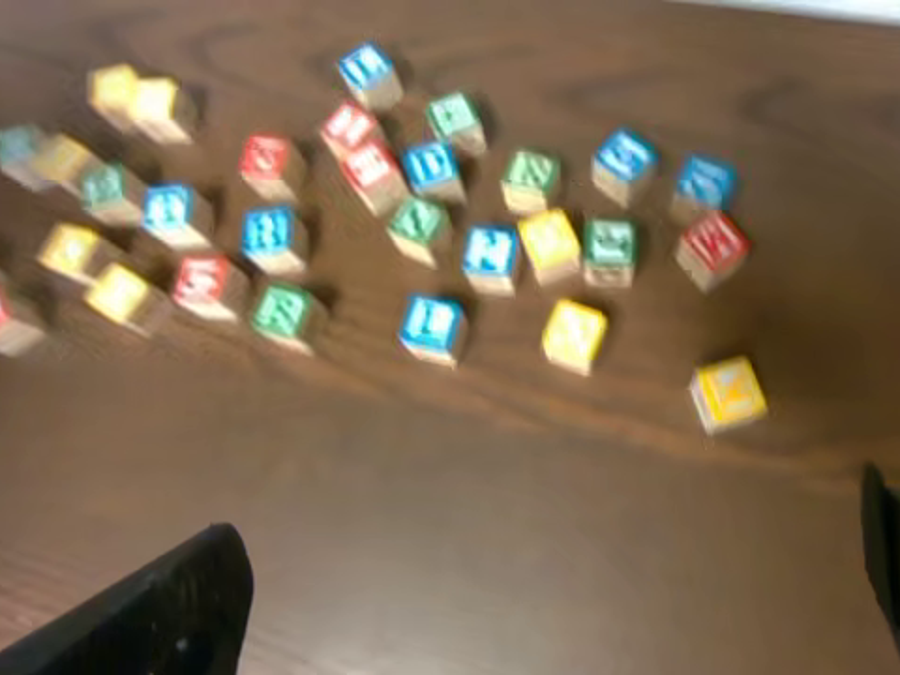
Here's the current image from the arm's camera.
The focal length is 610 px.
How far is it, along the gripper's heading, from the fingertips to the blue block seen at (705, 184) in centimeters?
31.8 centimetres

How far left/right must the TCP travel to sit in line with the yellow block seen at (119, 291) in centimeters?
27.3 centimetres to the left

Which way should I jog the tool to line it up with the blue block seen at (705, 184), left or right?
right

Depth estimate for the yellow block seen at (119, 291), please. Answer in centimeters.
39.1 centimetres

